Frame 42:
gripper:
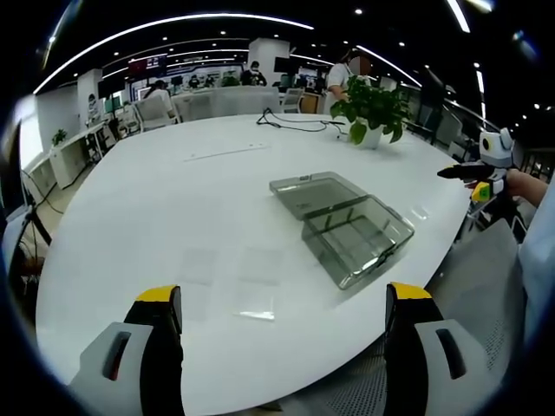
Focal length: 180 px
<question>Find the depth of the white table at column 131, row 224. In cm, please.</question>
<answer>About 26.3 cm from the camera.</answer>
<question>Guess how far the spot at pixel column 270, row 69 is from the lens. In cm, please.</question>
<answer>It's 409.4 cm away.</answer>
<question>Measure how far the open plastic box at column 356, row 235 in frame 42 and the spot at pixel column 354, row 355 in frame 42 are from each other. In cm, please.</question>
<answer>The distance is about 20.0 cm.</answer>
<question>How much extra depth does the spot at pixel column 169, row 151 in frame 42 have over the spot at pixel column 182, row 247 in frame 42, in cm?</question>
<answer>Approximately 29.3 cm.</answer>
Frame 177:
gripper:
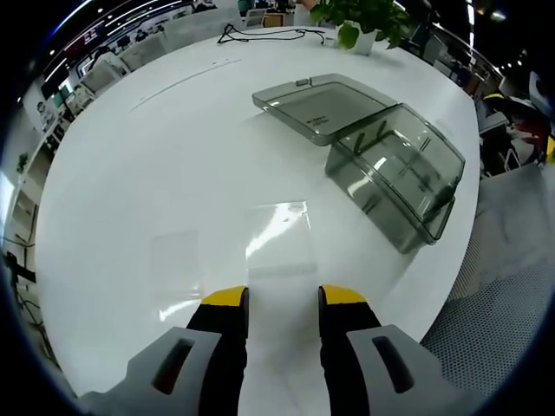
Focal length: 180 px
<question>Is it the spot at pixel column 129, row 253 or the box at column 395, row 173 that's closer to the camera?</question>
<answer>The spot at pixel column 129, row 253 sits closer.</answer>
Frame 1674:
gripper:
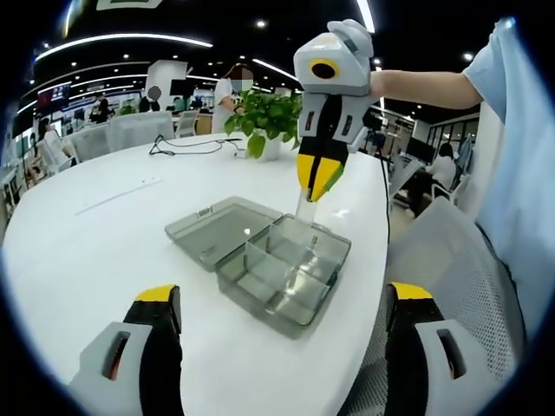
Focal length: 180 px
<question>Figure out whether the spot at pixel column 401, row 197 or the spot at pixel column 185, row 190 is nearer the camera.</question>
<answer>The spot at pixel column 185, row 190 sits closer.</answer>
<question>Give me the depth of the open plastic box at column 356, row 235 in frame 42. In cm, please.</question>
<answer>Roughly 29.6 cm.</answer>
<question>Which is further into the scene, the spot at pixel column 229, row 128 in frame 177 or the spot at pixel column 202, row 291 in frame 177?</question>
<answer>The spot at pixel column 229, row 128 in frame 177 is further away.</answer>
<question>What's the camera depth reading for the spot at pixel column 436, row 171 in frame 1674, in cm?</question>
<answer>Approximately 180.2 cm.</answer>
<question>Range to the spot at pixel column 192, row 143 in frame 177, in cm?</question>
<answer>The camera is 18.9 cm from the spot at pixel column 192, row 143 in frame 177.</answer>
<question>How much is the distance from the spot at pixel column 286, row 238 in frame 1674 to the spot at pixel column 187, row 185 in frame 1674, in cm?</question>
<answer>Close to 29.8 cm.</answer>
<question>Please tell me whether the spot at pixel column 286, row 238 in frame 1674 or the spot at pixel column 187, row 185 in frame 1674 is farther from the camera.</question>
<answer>My answer is the spot at pixel column 187, row 185 in frame 1674.</answer>
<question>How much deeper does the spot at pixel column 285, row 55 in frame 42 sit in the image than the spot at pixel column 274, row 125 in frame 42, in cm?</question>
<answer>By about 326.6 cm.</answer>
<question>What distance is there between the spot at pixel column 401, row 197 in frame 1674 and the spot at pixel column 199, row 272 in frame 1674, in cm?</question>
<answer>Around 315.9 cm, point to point.</answer>
